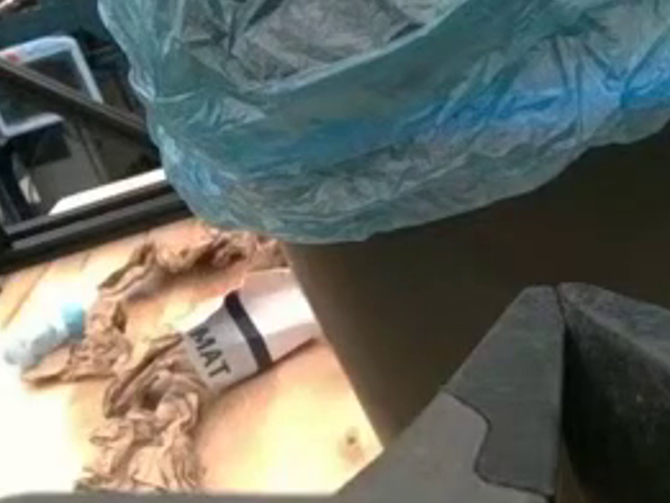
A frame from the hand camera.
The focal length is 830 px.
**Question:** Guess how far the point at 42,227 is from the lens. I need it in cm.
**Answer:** The point at 42,227 sits about 81.8 cm away.

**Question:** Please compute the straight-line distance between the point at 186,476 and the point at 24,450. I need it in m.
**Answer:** Roughly 0.127 m.

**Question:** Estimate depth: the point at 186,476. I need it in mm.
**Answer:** The depth is 420 mm.

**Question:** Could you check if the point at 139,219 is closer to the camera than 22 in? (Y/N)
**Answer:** N.

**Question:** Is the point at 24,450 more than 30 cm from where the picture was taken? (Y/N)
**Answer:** Y.

